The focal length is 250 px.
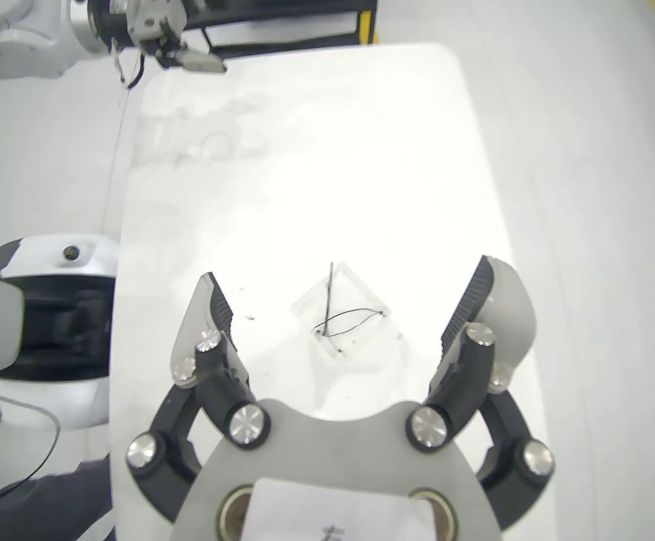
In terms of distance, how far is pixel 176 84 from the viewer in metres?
0.44

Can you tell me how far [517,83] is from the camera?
1.28 metres

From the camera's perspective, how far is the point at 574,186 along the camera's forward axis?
114.0cm

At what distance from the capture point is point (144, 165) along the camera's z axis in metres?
0.40

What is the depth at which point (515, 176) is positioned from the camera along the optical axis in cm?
113.6

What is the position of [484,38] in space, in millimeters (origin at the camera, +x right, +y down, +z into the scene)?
(870, -1283, 1362)

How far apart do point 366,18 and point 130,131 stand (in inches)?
53.38

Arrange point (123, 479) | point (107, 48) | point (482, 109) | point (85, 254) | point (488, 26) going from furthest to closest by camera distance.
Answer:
point (488, 26), point (482, 109), point (85, 254), point (123, 479), point (107, 48)

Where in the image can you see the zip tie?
(336,320)

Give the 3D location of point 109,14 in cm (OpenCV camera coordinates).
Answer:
(-25.4, -27.1, 23.4)

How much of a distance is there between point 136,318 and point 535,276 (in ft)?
4.37

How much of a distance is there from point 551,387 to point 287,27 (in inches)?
88.12

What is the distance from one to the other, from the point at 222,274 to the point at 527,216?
1.28 m

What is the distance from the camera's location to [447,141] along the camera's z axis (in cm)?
39.0

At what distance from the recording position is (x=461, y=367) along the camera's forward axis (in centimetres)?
7.2

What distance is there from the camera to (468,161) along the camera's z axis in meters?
0.38

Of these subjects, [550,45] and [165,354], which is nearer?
[165,354]

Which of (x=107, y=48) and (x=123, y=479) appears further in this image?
(x=123, y=479)
